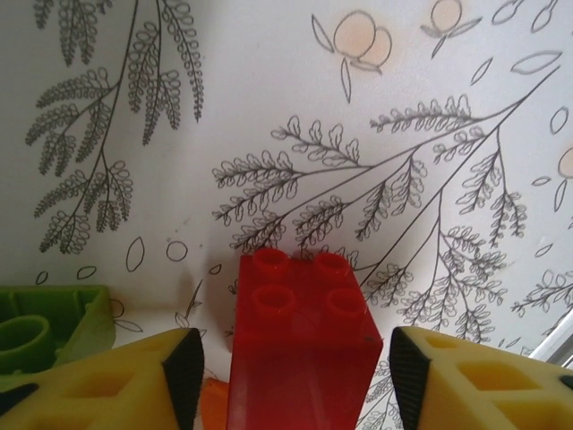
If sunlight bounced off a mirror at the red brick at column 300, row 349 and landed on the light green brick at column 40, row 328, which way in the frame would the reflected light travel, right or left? left
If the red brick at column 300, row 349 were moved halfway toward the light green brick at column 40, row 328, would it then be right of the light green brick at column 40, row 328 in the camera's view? yes
